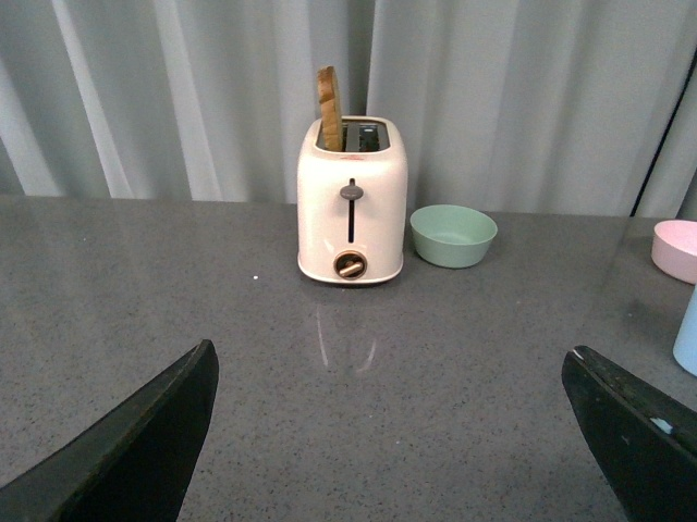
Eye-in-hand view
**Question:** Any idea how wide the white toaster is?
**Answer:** About 12.2 centimeters.

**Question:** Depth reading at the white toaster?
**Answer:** About 44.7 centimeters.

